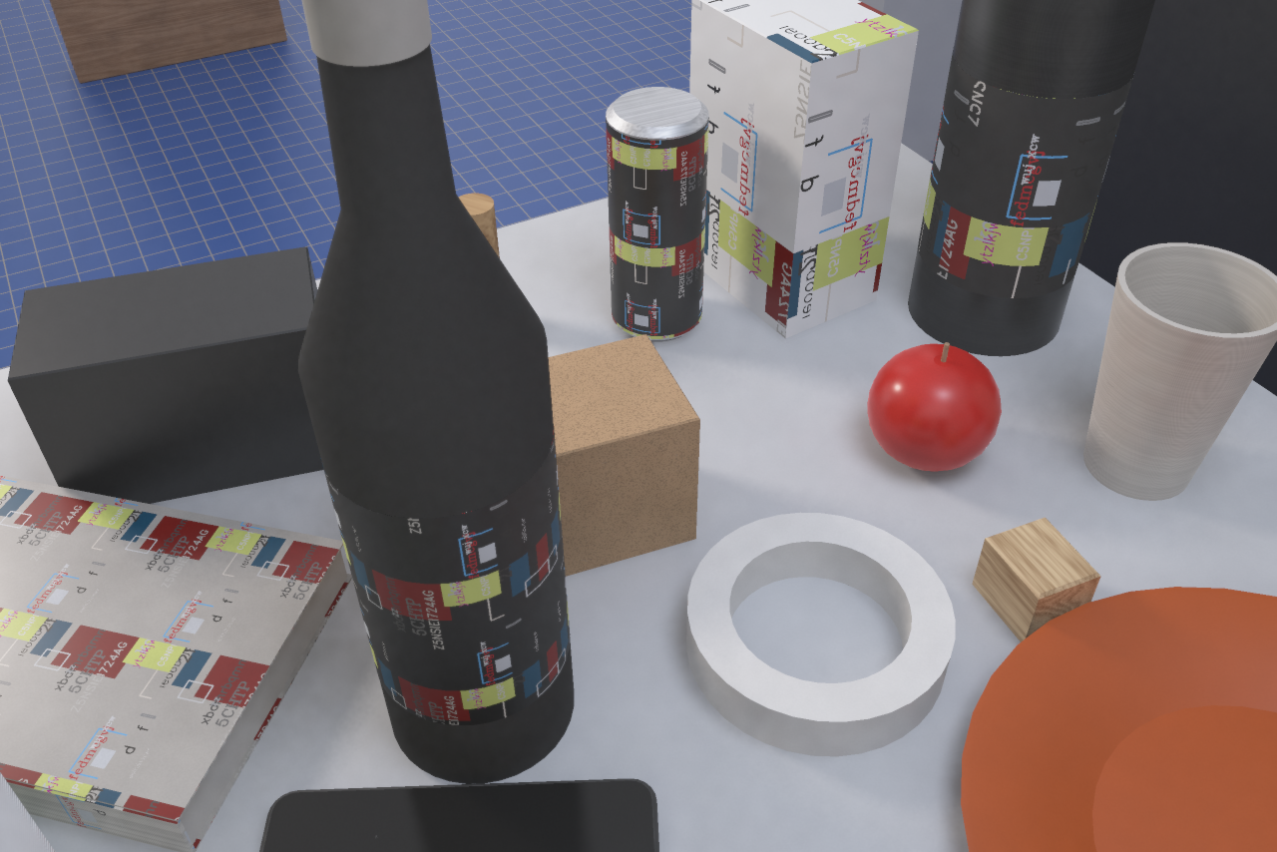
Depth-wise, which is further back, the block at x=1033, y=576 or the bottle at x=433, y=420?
the block

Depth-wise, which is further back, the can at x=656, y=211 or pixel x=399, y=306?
the can at x=656, y=211

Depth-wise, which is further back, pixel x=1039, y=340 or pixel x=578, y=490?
pixel x=1039, y=340

